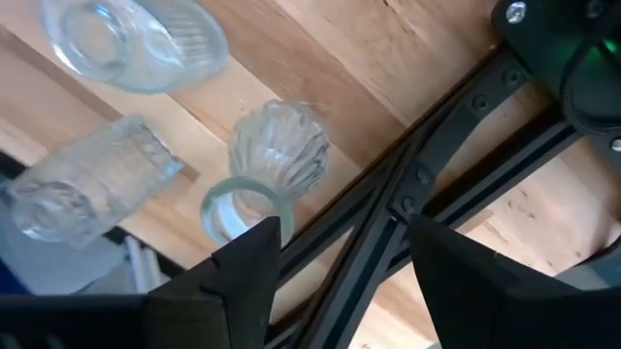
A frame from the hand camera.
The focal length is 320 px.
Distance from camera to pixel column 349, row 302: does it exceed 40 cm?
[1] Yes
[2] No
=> [2] No
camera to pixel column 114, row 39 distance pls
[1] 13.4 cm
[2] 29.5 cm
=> [1] 13.4 cm
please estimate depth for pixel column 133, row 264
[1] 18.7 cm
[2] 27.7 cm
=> [2] 27.7 cm
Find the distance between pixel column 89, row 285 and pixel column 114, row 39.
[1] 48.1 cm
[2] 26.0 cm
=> [2] 26.0 cm
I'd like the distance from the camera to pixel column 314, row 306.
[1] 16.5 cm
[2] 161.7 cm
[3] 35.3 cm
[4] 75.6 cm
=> [1] 16.5 cm
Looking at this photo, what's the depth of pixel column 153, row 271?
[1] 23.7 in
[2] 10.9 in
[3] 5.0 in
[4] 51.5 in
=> [2] 10.9 in
